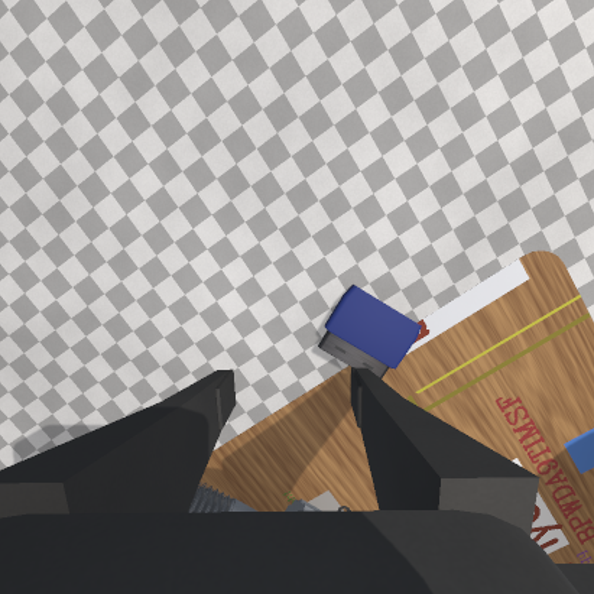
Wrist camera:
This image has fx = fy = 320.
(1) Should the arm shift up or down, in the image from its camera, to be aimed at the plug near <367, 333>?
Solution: up
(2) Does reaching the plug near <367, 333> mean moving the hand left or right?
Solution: right
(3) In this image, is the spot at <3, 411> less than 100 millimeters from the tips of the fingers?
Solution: no
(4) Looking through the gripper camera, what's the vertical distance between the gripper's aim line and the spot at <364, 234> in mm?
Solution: up by 69 millimeters
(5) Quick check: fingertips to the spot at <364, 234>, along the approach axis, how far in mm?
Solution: approximately 8 millimeters
